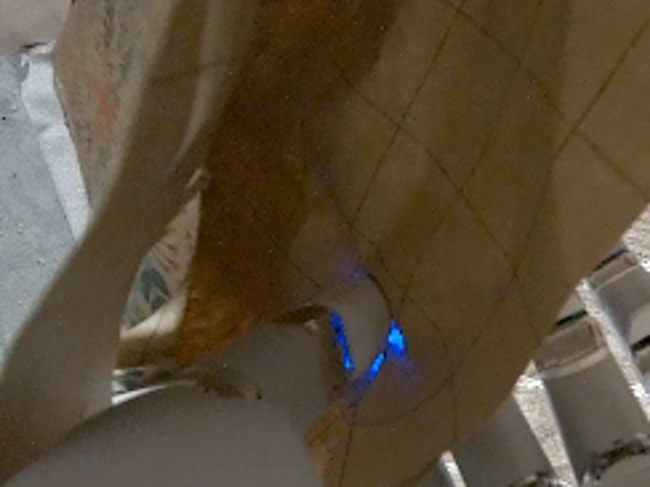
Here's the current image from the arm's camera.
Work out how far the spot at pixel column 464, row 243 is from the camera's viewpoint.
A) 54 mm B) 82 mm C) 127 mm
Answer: C
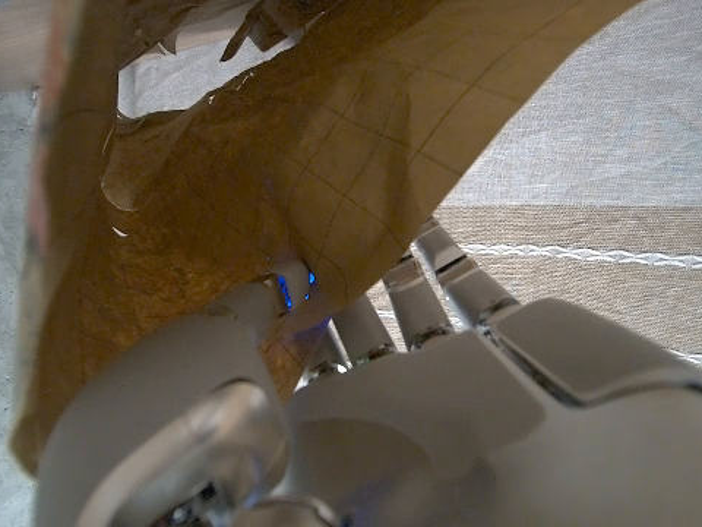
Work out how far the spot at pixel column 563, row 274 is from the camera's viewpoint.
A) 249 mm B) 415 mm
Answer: B
